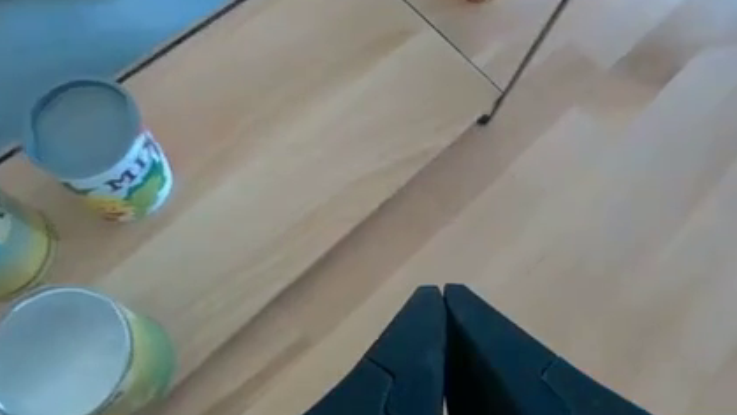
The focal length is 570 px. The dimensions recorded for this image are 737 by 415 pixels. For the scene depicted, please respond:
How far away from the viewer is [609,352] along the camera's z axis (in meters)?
0.45

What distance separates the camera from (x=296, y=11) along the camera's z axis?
463 millimetres

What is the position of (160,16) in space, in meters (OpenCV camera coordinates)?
(-0.531, -0.488, 1.468)

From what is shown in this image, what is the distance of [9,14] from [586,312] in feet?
5.09

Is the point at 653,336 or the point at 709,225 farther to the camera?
the point at 709,225

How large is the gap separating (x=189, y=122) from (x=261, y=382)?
19.8cm

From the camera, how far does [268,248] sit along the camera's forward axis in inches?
15.82

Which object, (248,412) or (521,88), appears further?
(521,88)

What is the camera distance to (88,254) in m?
0.39

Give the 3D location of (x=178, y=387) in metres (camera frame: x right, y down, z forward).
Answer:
(-0.135, 0.129, 0.407)

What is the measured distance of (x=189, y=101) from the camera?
1.410ft

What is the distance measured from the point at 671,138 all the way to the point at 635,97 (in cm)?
4.9

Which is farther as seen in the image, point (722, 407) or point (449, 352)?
point (722, 407)

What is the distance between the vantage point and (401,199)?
47.0 centimetres

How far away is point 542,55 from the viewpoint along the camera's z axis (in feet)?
1.74

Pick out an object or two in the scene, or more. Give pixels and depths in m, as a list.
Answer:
- shelf (328,120): 0.437 m

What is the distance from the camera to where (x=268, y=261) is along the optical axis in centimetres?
39.9

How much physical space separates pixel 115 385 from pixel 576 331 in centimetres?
33.8
